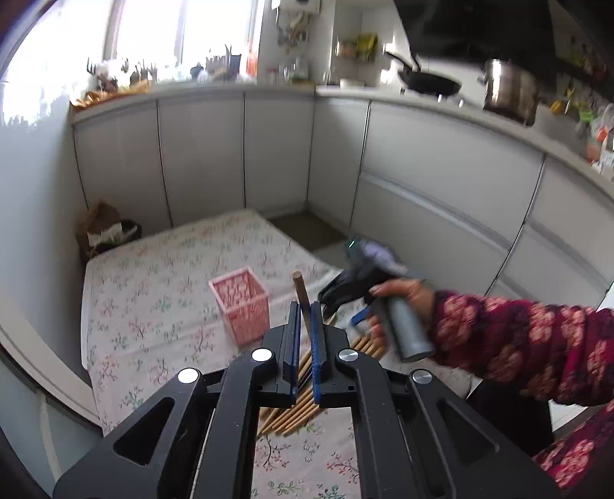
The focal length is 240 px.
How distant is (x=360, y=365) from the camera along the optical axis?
3.01 inches

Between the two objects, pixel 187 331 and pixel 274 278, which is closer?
pixel 187 331

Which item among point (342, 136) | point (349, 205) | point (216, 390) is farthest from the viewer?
point (349, 205)

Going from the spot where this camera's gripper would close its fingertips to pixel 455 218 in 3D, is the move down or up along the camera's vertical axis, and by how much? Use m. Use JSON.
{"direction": "up", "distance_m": 0.150}

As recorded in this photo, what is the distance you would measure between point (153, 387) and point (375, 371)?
373 mm

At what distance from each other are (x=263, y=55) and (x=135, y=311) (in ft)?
5.46

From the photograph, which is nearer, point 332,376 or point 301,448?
point 332,376

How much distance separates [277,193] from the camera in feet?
4.17

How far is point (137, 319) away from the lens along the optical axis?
14.52 inches

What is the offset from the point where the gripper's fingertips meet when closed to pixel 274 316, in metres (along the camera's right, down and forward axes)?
(-0.062, 0.087, 0.301)

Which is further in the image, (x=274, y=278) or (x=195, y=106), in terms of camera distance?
(x=195, y=106)

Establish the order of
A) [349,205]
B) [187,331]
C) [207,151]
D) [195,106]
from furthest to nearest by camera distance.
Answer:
[349,205] → [207,151] → [195,106] → [187,331]

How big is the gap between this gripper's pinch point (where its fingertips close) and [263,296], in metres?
0.22

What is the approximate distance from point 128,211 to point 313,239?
0.92 m

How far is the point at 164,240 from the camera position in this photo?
1.916 feet

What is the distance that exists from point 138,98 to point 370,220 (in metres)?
1.14

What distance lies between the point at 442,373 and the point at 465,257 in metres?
0.54

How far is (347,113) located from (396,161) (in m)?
0.34

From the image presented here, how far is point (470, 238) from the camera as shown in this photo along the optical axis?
0.67m

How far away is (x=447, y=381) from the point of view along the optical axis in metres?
0.31

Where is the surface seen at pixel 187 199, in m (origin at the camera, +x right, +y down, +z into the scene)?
(-0.554, -0.240, 0.977)

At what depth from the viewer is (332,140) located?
1.08 m

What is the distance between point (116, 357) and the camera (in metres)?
0.29

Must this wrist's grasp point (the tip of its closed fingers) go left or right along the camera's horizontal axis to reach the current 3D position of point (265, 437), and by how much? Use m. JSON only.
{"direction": "left", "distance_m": 0.056}

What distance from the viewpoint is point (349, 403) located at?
71 millimetres

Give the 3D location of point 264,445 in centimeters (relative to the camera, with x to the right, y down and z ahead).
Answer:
(-5.6, 25.6, 23.1)

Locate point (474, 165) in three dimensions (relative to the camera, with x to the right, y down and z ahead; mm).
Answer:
(537, -277, 581)
